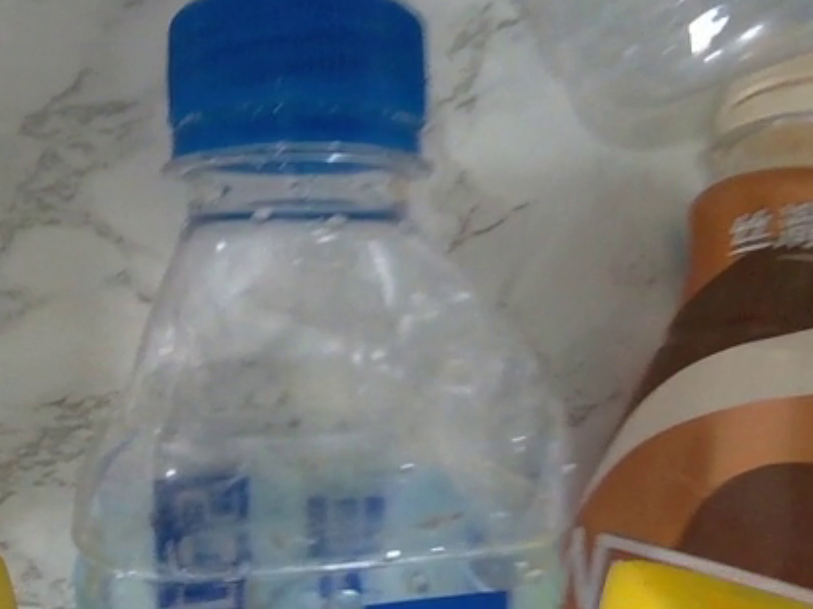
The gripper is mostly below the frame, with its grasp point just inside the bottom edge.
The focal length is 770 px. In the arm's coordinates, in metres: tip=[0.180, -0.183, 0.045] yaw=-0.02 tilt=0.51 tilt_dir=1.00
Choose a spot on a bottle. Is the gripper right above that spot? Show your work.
Bottle: pixel (322, 514)
Spot straight below the gripper: (306, 597)
Gap right in the image ≈ -0.003 m
Gap up in the image ≈ 0.016 m
Image right, in the arm's axes = (cos(yaw), sin(yaw)) = (cos(-0.02), sin(-0.02)) = (1.000, -0.020)
Image up, in the arm's axes = (-sin(yaw), cos(yaw)) = (0.020, 1.000)
Move = gap right × image right + gap up × image up = -0.003 × (1.000, -0.020) + 0.016 × (0.020, 1.000) = (-0.003, 0.016) m
Goal = tip + move = (0.180, -0.183) + (-0.003, 0.016) = (0.177, -0.167) m
Distance to move = √((-0.003)² + 0.016²) = 0.016 m
Lined up (within 0.02 m)? 0.016 < 0.02, so yes
